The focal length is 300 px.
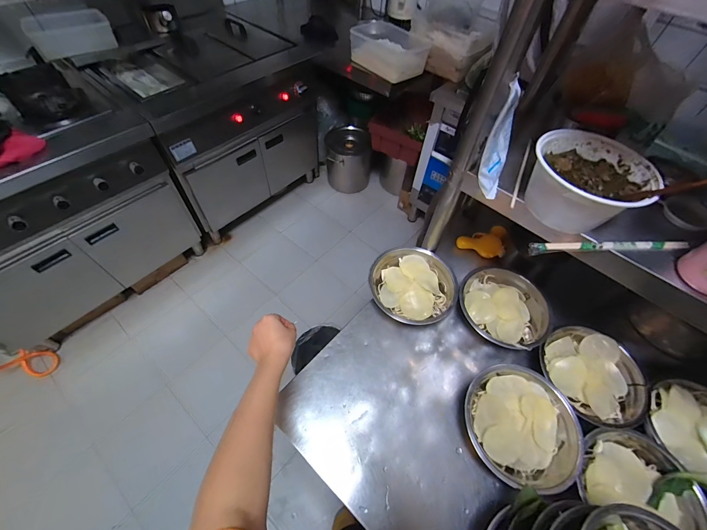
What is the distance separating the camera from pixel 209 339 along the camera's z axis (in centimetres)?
140.9

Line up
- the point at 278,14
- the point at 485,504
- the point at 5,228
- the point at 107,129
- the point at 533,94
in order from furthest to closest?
the point at 278,14
the point at 107,129
the point at 5,228
the point at 533,94
the point at 485,504

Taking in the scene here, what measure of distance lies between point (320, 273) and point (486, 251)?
1.01 m

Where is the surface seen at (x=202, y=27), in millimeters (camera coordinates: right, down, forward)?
(-789, -1244, 1579)

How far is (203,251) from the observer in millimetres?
1645

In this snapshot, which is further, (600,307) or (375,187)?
(375,187)

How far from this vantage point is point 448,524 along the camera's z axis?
0.48m

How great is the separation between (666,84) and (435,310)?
55.1 cm

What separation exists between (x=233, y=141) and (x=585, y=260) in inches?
54.05

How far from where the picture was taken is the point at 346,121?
200.4cm

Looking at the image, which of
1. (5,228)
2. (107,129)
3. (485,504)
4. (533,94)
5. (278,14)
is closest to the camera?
(485,504)

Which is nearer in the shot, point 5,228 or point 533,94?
point 533,94

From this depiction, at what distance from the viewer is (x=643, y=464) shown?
1.672 feet

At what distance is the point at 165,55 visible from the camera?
1.35m

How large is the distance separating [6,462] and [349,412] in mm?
1507

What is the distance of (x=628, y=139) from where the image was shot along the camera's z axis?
1.875 feet

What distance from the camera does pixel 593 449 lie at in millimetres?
517

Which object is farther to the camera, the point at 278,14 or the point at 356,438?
the point at 278,14

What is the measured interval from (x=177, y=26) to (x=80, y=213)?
0.95 metres

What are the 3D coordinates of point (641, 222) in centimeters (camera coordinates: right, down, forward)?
(46.5, -6.8, 48.7)

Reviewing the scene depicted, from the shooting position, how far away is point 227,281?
1.55 m

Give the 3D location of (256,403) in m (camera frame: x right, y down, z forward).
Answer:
(-0.123, 0.176, 0.384)

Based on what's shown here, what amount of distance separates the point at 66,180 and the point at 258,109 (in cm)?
74.3
